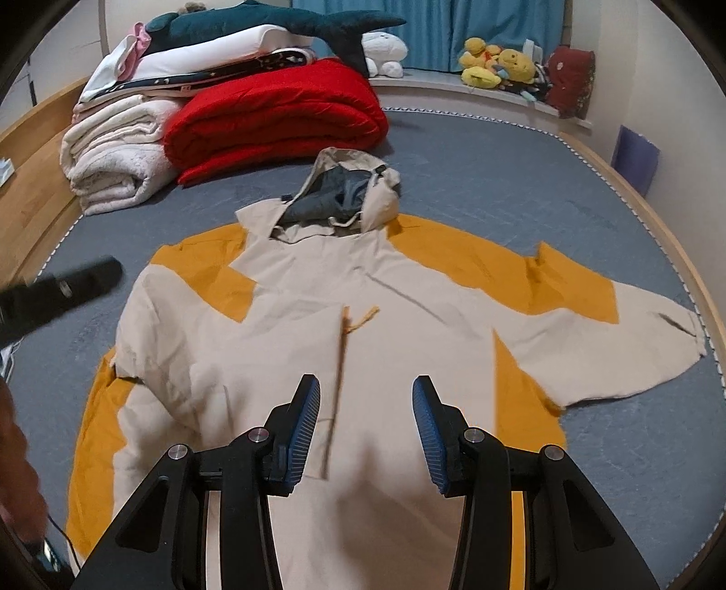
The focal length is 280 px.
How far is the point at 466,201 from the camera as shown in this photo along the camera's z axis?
499 mm

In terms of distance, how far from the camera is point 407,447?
0.785 ft

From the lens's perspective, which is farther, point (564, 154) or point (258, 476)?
point (564, 154)

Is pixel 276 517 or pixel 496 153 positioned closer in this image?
pixel 276 517

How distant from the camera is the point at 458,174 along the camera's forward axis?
56.7 centimetres

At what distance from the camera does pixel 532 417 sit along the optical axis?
237mm

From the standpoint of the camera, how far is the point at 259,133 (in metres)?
0.538

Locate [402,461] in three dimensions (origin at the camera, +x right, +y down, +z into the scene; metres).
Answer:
(0.037, 0.144, 0.230)

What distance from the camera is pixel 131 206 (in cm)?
61.3

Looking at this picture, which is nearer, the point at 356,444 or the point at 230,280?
the point at 356,444

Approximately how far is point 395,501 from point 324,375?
0.147m

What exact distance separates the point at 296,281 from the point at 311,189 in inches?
8.09

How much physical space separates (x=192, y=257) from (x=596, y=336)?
24.93 inches

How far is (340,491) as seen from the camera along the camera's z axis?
21.3 centimetres

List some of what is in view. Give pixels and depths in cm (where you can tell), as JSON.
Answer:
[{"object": "grey bed", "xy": [544, 191], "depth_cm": 54.0}, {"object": "folded red blanket", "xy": [277, 118], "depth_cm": 50.1}, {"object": "blue curtain", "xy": [477, 27]}, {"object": "plush shark", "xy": [273, 18]}]

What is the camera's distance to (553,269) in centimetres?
32.5

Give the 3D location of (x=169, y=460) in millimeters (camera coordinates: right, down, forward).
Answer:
(-57, 45, 58)

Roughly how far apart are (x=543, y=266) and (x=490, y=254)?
3.42 inches
